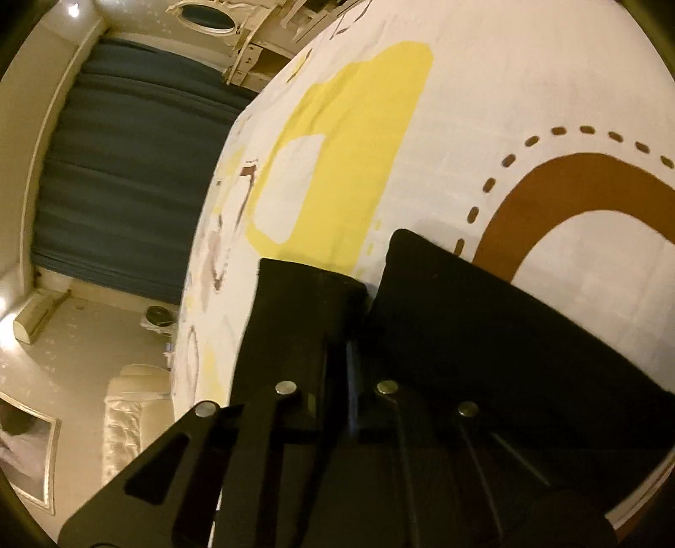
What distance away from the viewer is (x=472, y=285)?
9.0cm

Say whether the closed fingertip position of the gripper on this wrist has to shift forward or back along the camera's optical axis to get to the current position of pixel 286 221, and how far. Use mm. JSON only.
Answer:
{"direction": "forward", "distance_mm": 124}

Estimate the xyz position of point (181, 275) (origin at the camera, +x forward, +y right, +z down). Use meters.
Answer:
(2.700, -1.848, 0.051)

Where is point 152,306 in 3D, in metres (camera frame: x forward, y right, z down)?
(2.645, -2.307, 0.437)

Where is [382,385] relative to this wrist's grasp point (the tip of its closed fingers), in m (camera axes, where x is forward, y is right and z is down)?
(-0.052, 0.013, 0.000)

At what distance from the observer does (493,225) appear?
88mm

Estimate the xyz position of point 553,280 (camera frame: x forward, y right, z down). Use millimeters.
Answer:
(66, 73, 3)

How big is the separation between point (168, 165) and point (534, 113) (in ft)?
10.089

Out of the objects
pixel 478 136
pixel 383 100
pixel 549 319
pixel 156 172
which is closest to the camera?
pixel 549 319

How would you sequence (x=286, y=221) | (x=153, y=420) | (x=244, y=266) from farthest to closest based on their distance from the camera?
1. (x=153, y=420)
2. (x=244, y=266)
3. (x=286, y=221)

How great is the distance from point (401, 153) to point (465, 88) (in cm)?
5.8

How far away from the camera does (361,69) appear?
0.667ft

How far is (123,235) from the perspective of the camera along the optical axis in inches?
87.17

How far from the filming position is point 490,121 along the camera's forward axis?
9.4 centimetres

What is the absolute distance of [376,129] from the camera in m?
0.165

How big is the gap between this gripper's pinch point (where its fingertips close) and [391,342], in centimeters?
2.7

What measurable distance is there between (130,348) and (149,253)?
109.8 centimetres

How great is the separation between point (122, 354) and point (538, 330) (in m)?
2.983

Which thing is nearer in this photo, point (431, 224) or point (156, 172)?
point (431, 224)

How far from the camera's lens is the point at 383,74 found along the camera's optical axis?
6.76 inches

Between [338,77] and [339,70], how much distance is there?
16 mm

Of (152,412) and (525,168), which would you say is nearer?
(525,168)

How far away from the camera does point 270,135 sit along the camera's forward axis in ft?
1.359

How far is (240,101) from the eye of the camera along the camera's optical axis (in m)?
2.340

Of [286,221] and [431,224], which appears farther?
[286,221]

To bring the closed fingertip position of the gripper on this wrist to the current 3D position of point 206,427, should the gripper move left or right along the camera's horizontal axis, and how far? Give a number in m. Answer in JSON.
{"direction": "left", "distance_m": 0.039}

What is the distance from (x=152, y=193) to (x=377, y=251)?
9.964ft
